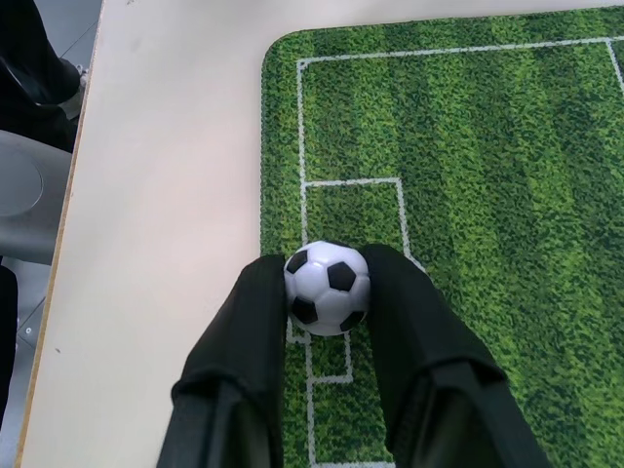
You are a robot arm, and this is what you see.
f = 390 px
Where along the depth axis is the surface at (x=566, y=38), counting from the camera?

13.2 centimeters.

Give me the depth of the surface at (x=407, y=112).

12.6 centimeters.

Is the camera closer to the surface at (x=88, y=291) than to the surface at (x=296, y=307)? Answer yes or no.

No.

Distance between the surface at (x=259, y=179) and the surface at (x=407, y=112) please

5.3 centimeters.

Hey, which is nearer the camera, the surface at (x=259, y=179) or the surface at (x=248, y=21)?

The surface at (x=259, y=179).

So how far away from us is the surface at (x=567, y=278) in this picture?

10.7 centimeters.

